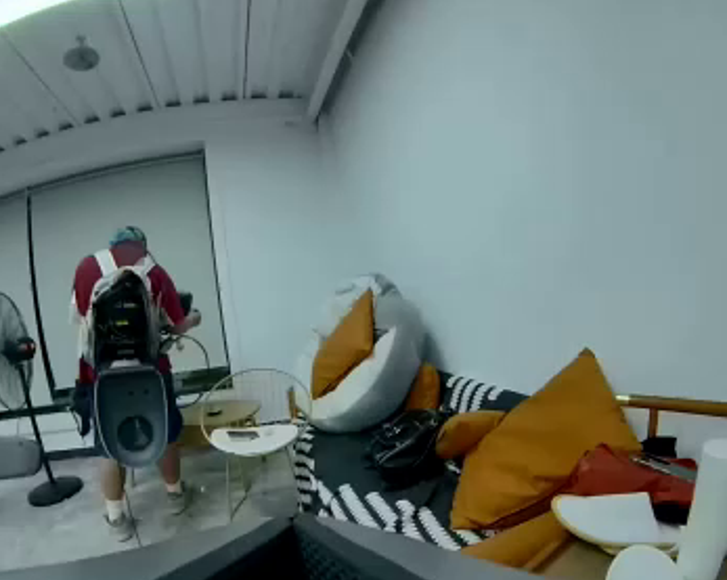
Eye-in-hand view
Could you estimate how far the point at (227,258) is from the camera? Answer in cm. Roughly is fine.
~246 cm.

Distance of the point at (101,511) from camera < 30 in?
No.

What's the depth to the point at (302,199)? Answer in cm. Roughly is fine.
~273 cm.

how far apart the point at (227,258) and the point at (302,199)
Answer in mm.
~821 mm.

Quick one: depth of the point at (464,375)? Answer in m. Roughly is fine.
~1.36 m.

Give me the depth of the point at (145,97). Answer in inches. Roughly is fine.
~84 in.

